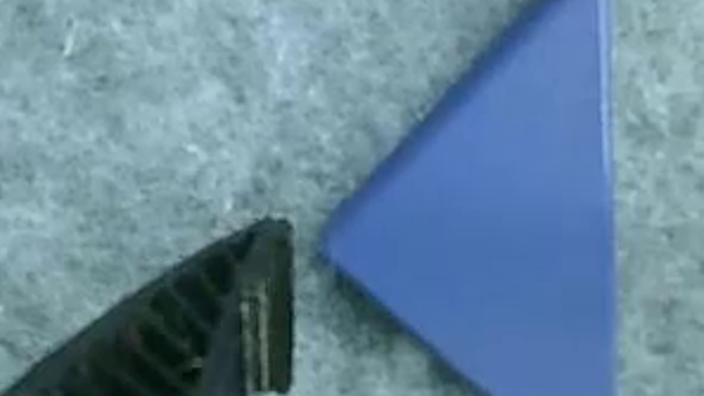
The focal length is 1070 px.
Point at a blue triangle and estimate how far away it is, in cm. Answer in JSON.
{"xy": [513, 205], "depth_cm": 12.1}
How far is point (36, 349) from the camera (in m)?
0.138
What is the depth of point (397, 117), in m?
0.129
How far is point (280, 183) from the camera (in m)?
0.132
